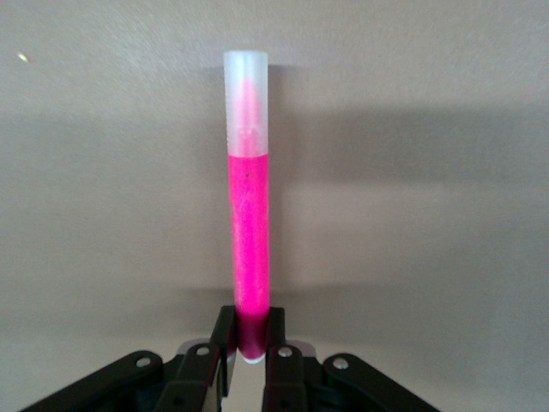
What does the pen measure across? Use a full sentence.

A grasp on the pen requires a jaw opening of about 0.014m.

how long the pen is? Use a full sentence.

Measured along its longest side, the pen is about 0.127m.

